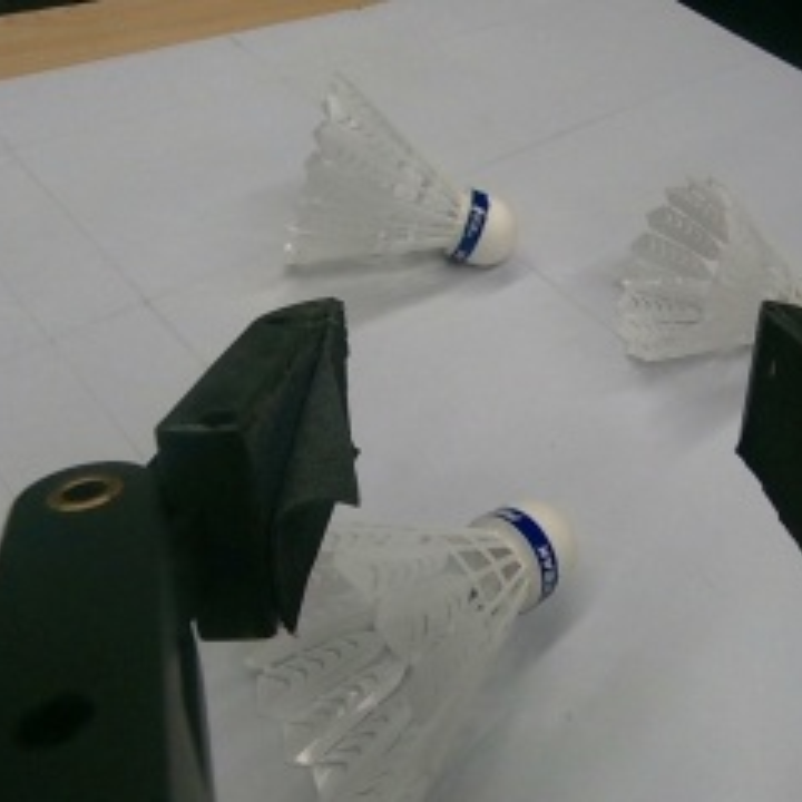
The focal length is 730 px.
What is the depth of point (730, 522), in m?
0.217
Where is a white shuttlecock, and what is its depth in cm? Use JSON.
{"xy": [706, 265], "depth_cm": 25.2}
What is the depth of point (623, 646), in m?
0.187
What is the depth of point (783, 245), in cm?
31.6
